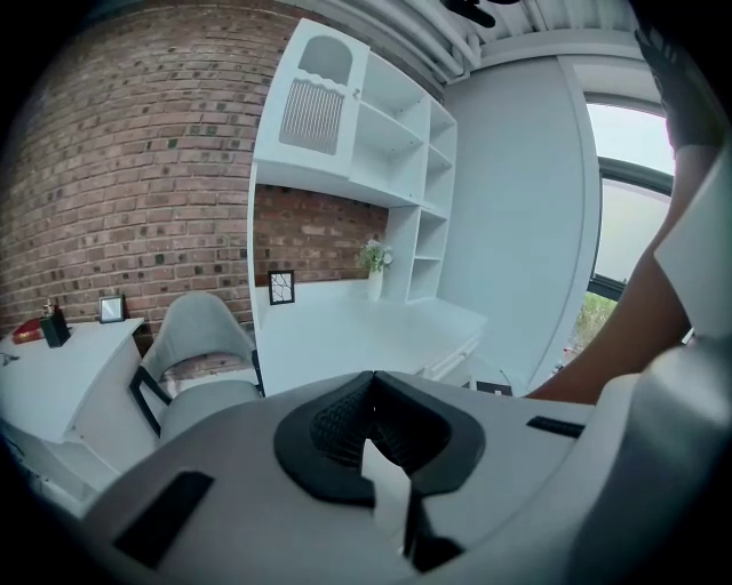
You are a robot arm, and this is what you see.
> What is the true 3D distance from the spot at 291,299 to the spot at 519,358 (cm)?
Approximately 132.5 centimetres
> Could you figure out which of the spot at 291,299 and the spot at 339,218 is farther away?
The spot at 339,218
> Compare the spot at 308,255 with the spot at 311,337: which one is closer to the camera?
The spot at 311,337
